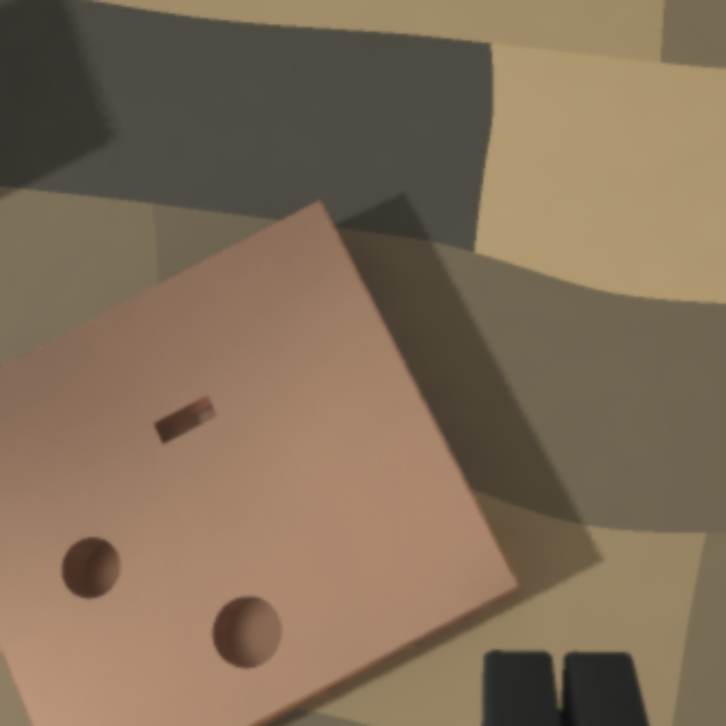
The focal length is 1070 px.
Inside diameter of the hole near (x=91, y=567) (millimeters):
10
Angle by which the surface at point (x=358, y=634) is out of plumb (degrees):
90
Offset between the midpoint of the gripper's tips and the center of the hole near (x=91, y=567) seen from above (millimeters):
77
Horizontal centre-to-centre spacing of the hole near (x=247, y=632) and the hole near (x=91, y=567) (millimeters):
28
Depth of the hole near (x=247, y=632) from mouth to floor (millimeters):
8
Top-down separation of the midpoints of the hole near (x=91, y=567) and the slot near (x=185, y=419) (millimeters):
28
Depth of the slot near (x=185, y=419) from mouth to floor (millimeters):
5
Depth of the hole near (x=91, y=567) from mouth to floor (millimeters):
9
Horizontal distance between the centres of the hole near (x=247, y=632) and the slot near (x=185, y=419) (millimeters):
36
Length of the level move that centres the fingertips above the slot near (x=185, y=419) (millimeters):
74
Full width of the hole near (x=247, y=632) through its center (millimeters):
11
